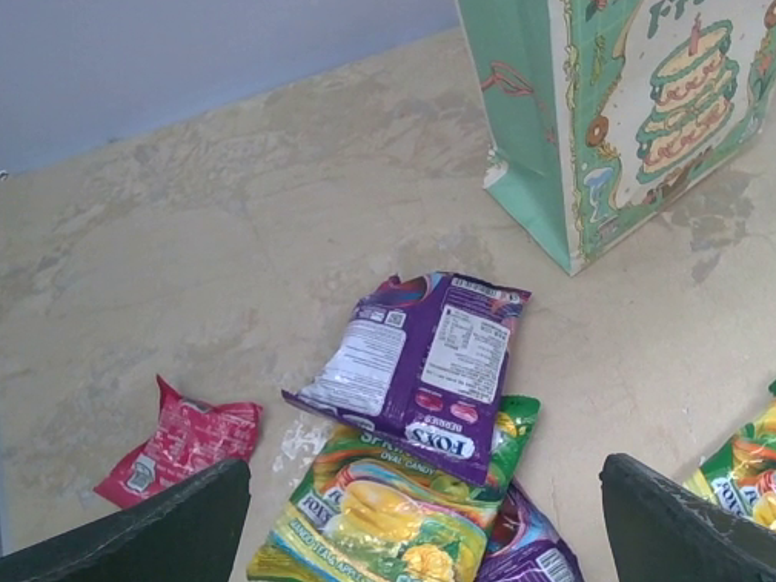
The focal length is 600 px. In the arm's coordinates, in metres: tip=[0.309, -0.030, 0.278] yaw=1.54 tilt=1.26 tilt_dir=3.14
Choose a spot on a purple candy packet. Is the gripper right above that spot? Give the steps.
Purple candy packet: at (415, 372)
Spot straight below the gripper: (466, 567)
Gap right in the picture ≈ -0.032 m
Gap up in the picture ≈ 0.122 m
Picture right, in the arm's axes = (cos(yaw), sin(yaw)) = (cos(1.54), sin(1.54)) = (0.031, 1.000)
Picture up, in the arm's axes = (-sin(yaw), cos(yaw)) = (-1.000, 0.031)
Move = gap right × picture right + gap up × picture up = -0.032 × (0.031, 1.000) + 0.122 × (-1.000, 0.031) = (-0.123, -0.028) m
Target = tip + move = (0.309, -0.030) + (-0.123, -0.028) = (0.186, -0.058) m
Length of the move = √((-0.123)² + (-0.028)²) = 0.126 m
Lined up (within 0.02 m)? 0.126 ≥ 0.02, so no
